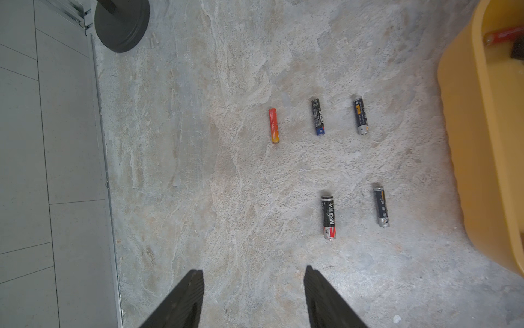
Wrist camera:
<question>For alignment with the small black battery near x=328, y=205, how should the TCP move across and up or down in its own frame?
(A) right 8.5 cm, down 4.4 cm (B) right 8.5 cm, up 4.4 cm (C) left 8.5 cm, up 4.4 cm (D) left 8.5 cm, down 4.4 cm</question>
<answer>A</answer>
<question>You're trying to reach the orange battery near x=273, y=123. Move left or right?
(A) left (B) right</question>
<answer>B</answer>
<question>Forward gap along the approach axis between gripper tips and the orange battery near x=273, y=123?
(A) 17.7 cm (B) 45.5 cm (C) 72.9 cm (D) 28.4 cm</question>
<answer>A</answer>
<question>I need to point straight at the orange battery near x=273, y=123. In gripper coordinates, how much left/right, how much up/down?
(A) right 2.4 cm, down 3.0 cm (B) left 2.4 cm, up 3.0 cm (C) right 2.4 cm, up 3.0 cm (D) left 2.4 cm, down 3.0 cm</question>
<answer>C</answer>
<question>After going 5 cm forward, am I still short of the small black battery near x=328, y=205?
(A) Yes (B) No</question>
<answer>A</answer>
